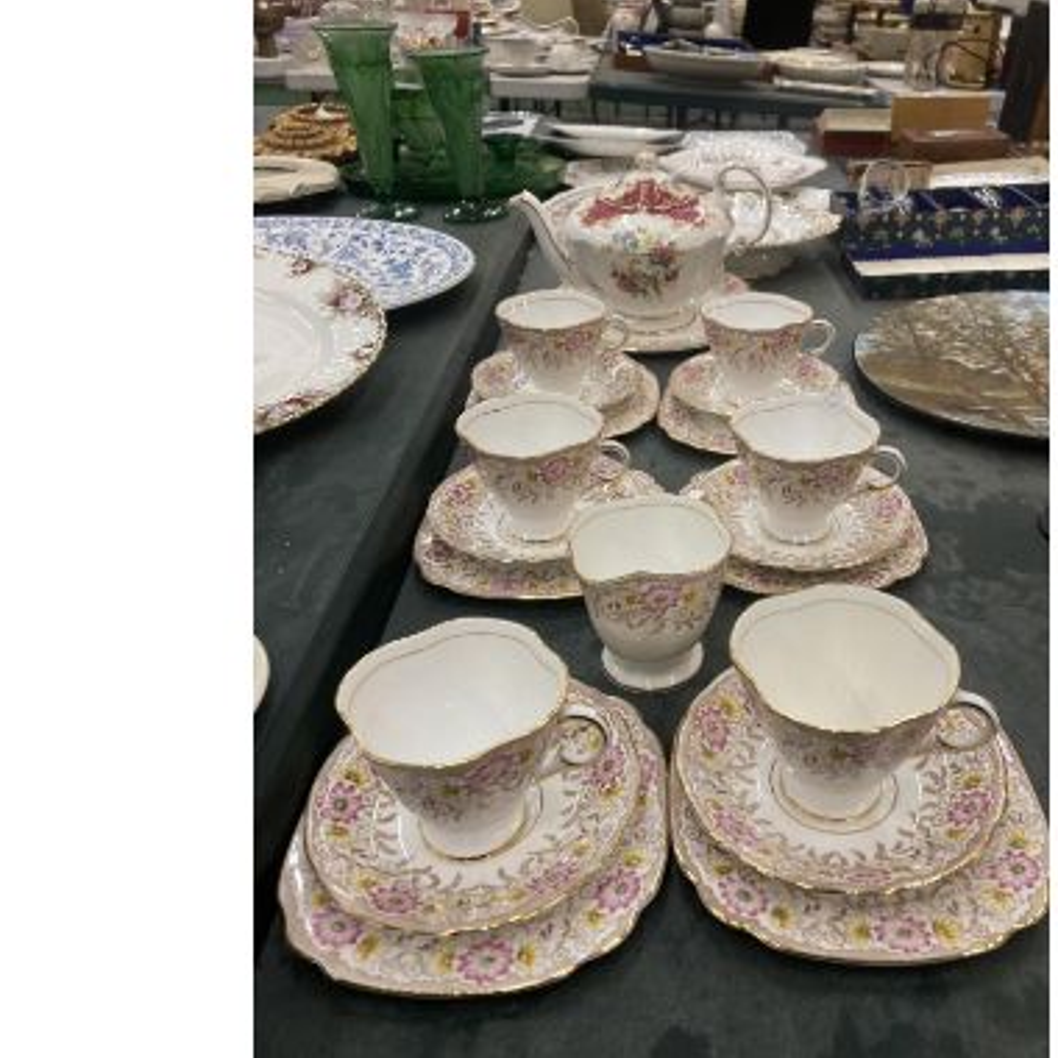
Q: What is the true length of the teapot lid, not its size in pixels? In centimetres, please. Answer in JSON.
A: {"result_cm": 8.7}
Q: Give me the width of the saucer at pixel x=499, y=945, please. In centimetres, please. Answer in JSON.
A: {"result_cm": 16.6}
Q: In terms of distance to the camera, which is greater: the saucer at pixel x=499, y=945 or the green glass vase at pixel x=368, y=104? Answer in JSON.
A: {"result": "green glass vase"}
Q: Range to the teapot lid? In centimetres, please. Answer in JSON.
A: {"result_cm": 102.1}
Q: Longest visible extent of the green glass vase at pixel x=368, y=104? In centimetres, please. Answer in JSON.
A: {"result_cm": 17.8}
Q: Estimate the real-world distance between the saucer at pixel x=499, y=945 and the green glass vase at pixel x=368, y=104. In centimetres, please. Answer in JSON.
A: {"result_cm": 83.8}
